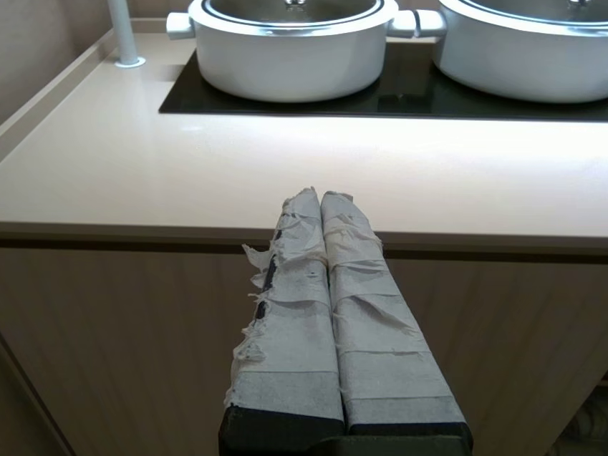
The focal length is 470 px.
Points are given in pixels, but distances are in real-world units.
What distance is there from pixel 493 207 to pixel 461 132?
0.181 meters

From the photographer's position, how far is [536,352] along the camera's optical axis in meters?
0.605

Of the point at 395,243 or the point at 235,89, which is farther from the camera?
the point at 235,89

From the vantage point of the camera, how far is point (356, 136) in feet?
2.145

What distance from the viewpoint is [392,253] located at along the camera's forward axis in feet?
1.692

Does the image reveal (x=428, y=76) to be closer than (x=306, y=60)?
No

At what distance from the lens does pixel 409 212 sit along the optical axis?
52.1 cm

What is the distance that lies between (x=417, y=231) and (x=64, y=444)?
73.1cm

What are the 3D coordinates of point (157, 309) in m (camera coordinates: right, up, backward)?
(-0.178, -0.099, -0.558)

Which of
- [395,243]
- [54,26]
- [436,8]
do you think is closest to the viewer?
[395,243]

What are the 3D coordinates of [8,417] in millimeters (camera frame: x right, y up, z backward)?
(-462, -297, -699)

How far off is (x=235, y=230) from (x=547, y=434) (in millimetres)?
597

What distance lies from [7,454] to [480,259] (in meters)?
0.759

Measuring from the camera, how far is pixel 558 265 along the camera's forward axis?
0.512m

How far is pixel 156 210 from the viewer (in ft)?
1.658

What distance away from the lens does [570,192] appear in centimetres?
55.9

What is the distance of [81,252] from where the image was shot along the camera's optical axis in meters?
0.498

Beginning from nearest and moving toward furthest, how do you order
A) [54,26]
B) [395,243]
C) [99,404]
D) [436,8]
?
1. [395,243]
2. [99,404]
3. [54,26]
4. [436,8]

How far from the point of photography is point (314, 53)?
26.30 inches

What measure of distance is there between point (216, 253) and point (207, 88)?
38.4 centimetres

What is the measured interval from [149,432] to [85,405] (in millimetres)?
113

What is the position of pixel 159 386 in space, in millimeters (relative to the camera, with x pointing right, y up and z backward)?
(-209, -229, -661)

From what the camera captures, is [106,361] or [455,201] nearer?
[455,201]
